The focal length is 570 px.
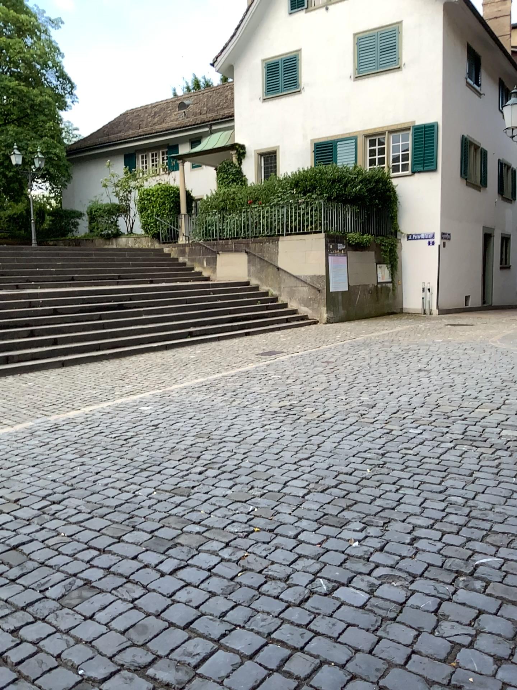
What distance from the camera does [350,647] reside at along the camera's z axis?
2.16m

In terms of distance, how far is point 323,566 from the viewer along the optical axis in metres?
2.74

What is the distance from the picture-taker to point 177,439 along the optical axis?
4953 millimetres

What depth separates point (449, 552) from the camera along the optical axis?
9.20ft

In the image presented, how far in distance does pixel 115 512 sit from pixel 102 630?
47.0 inches

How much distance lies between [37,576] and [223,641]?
1.11 meters

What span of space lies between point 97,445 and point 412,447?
263 centimetres

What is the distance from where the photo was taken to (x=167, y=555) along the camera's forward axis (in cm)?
293

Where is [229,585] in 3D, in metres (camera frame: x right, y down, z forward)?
(-0.14, 1.11, 2.62)

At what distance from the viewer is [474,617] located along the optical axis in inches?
90.8

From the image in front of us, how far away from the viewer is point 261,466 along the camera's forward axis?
4152mm

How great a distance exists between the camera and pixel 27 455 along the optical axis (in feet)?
15.5

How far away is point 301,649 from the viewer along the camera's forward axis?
2.15 m

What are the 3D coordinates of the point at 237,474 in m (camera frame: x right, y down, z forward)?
(-0.16, 0.92, 4.02)

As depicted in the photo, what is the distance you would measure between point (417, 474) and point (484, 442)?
894 millimetres

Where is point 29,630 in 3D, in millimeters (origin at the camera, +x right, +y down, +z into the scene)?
(-953, 1191, 2369)
